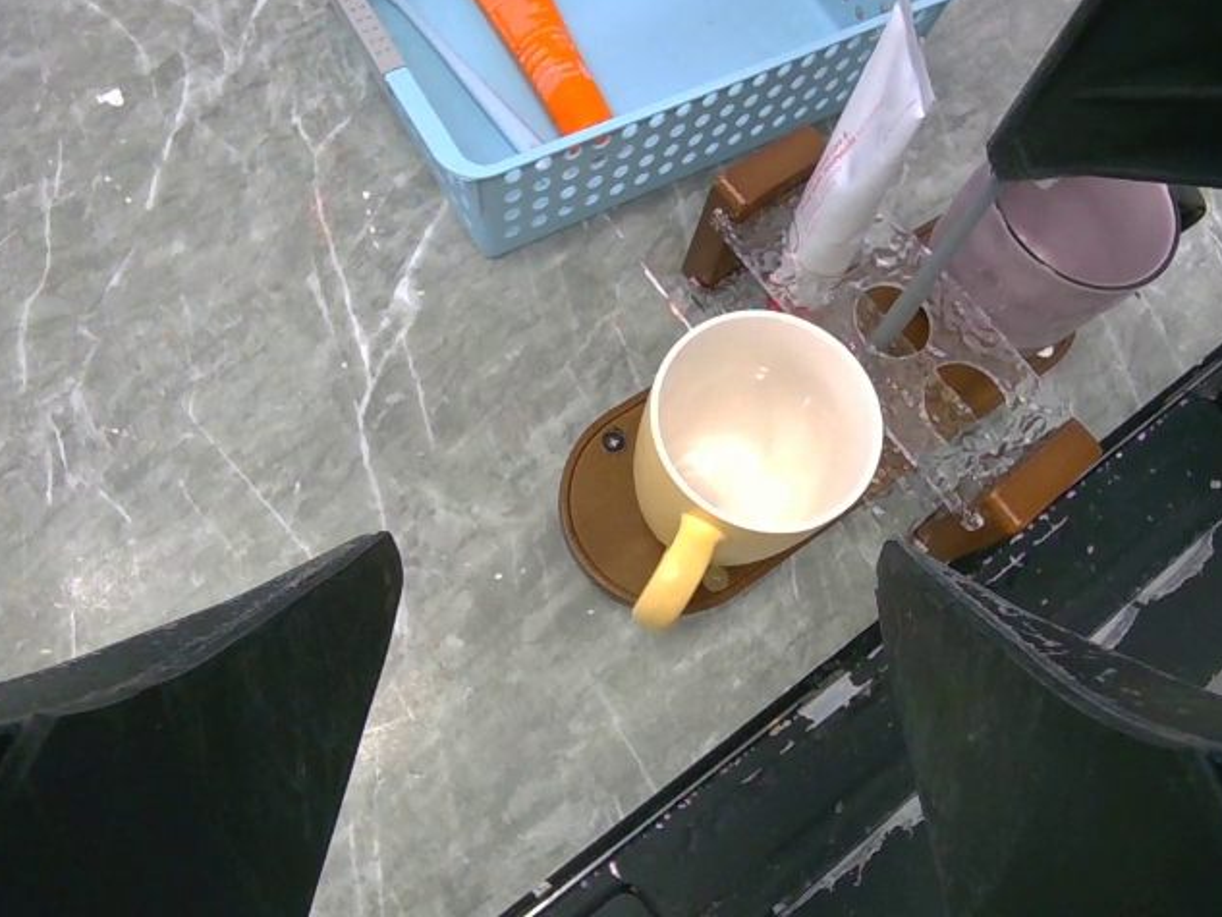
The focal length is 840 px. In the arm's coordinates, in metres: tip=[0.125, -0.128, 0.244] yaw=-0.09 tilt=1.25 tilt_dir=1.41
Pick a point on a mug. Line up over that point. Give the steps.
Mug: at (753, 464)
Going straight down, the gripper lands at: (551, 680)
Offset right in the picture ≈ 0.081 m
Offset up in the picture ≈ 0.091 m
Picture right, in the arm's axes = (cos(yaw), sin(yaw)) = (cos(-0.09), sin(-0.09)) = (0.996, -0.090)
Picture up, in the arm's axes = (-sin(yaw), cos(yaw)) = (0.090, 0.996)
Move = offset right * picture right + offset up * picture up = 0.081 * (0.996, -0.090) + 0.091 * (0.090, 0.996) = (0.089, 0.083) m
Goal = tip + move = (0.125, -0.128) + (0.089, 0.083) = (0.214, -0.045) m
Distance to move = sqrt(0.089^2 + 0.083^2) = 0.122 m
Lined up to begin with (within 0.02 m)? 0.122 >= 0.02, so no
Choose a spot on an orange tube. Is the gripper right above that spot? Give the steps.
Orange tube: at (578, 91)
Going straight down, the gripper lands at: (551, 680)
Offset right in the picture ≈ -0.005 m, after correcting for the viewing angle (in raw pixels, the point is right of the landing spot)
Offset up in the picture ≈ 0.293 m
Picture right, in the arm's axes = (cos(yaw), sin(yaw)) = (cos(-0.09), sin(-0.09)) = (0.996, -0.090)
Picture up, in the arm's axes = (-sin(yaw), cos(yaw)) = (0.090, 0.996)
Move = offset right * picture right + offset up * picture up = -0.005 * (0.996, -0.090) + 0.293 * (0.090, 0.996) = (0.021, 0.292) m
Goal = tip + move = (0.125, -0.128) + (0.021, 0.292) = (0.146, 0.164) m
Distance to move = sqrt(0.021^2 + 0.292^2) = 0.293 m
Lined up (within 0.02 m)? 0.293 >= 0.02, so no
